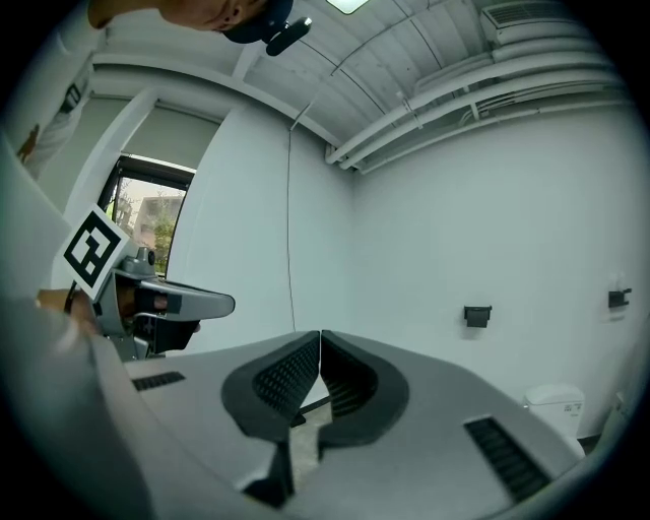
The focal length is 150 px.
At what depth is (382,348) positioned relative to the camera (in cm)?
7.9

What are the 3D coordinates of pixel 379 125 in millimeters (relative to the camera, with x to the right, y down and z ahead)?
(482, -1154, 1057)

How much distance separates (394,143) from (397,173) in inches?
17.17

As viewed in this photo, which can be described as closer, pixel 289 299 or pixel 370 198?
pixel 289 299

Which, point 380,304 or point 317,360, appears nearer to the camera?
point 317,360

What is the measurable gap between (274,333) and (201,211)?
98.1cm

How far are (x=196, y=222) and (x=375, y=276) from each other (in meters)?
1.511

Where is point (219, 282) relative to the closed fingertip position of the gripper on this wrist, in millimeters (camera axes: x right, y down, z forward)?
(-651, 111, 745)

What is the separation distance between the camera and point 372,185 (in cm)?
165.0

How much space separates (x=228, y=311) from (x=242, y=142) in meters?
1.433

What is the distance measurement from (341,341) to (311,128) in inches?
73.98

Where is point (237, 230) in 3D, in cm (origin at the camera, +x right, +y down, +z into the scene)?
(-59.4, -18.3, 95.6)

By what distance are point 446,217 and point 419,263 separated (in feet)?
1.396

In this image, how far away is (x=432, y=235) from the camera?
1.081m

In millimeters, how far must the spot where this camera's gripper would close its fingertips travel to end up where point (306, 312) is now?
1205

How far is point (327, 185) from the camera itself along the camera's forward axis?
157.0cm

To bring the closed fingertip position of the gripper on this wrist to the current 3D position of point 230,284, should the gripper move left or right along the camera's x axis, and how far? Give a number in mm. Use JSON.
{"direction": "left", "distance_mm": 601}

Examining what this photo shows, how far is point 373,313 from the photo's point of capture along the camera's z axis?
138.0 centimetres

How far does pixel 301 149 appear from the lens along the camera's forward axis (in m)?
1.392

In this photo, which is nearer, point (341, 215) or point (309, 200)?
point (309, 200)

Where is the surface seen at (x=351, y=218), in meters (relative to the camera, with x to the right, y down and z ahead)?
(0.326, -0.449, 1.765)

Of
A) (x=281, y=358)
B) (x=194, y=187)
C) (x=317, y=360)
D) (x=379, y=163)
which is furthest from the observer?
(x=379, y=163)

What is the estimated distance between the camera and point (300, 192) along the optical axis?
52.14 inches

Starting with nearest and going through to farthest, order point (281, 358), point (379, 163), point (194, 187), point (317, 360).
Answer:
1. point (281, 358)
2. point (317, 360)
3. point (194, 187)
4. point (379, 163)

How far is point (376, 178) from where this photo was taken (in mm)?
1618

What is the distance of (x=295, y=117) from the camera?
3.940 feet

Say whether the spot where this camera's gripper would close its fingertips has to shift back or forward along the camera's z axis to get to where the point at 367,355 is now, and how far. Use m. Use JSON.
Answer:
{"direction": "back", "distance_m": 0.035}
